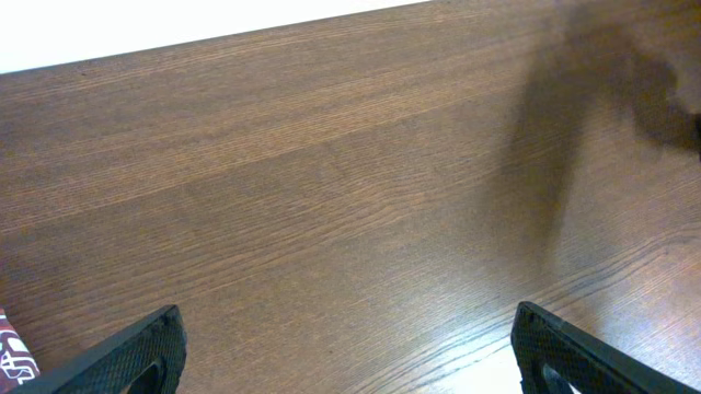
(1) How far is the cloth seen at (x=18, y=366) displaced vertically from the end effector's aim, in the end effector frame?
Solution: Down by 15.0 centimeters.
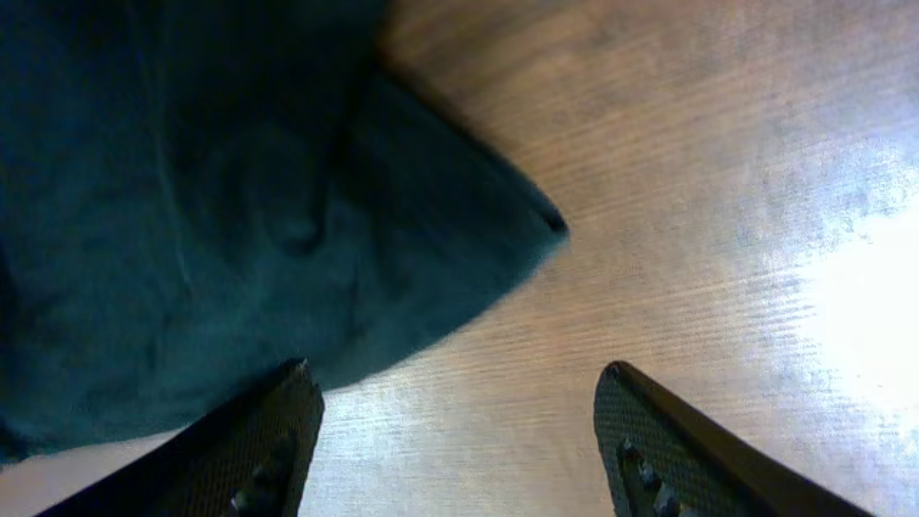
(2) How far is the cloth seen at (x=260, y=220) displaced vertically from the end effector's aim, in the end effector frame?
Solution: Up by 2.0 centimeters.
